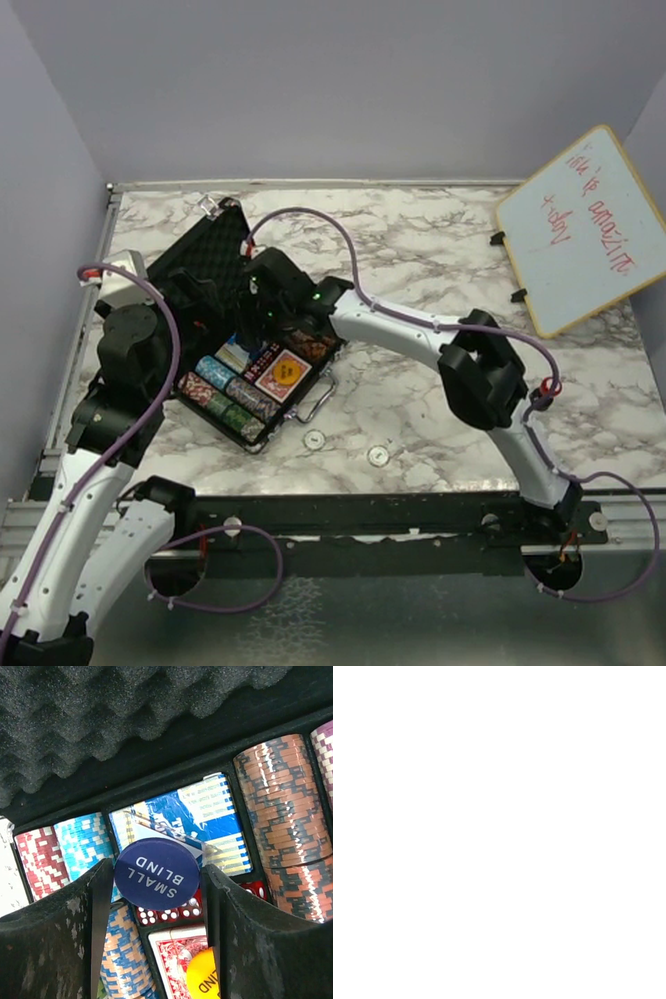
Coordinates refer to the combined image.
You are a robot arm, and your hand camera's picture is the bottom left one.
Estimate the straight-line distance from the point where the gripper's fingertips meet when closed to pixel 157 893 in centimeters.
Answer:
1.3

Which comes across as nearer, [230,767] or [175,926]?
[230,767]

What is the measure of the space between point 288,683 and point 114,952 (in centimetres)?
20.3

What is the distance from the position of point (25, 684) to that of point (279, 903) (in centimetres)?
16.6

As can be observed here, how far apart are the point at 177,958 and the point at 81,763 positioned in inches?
6.17

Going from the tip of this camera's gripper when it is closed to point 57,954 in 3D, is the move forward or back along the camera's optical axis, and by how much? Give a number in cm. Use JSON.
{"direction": "back", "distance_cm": 8.0}

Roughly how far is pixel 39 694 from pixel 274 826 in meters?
0.131

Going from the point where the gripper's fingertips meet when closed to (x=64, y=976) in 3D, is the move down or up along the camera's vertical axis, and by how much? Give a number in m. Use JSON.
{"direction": "down", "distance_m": 0.019}

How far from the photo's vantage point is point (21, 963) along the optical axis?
0.056 meters

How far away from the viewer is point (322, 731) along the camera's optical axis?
0.134m

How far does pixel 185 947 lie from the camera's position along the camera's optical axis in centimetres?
19.8

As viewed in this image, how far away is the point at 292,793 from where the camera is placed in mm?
141

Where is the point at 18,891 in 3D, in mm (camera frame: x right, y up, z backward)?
(-160, -64, -295)

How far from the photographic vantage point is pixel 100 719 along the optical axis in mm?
148

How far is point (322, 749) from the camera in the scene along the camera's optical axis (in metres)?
0.137

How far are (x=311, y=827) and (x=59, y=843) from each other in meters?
0.170

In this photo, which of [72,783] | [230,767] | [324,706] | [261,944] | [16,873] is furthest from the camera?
[16,873]

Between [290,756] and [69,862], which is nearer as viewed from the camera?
[290,756]

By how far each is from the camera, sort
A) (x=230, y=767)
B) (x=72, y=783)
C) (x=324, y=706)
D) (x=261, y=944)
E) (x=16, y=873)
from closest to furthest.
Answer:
(x=261, y=944) < (x=324, y=706) < (x=230, y=767) < (x=72, y=783) < (x=16, y=873)

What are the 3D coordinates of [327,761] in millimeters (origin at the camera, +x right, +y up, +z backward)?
(83, 36, -137)

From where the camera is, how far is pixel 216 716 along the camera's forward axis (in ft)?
0.503

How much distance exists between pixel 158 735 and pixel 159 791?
0.038m

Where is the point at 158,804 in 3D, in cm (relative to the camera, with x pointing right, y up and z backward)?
(-0.5, 1.9, -18.7)

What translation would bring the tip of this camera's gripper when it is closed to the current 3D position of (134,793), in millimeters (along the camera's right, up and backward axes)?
(-19, 48, -40)

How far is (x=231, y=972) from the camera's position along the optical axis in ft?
0.257

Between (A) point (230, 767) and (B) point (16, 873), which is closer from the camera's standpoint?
(A) point (230, 767)

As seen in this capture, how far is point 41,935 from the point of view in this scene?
62 millimetres
